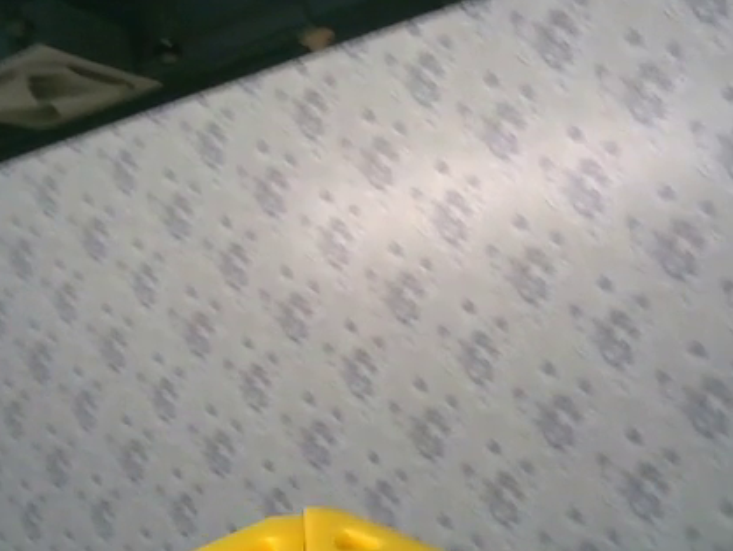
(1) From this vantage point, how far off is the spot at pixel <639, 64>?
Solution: About 584 mm.
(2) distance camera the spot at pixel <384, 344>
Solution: About 659 mm.
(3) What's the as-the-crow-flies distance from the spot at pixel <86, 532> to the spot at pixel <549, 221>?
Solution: About 629 mm.
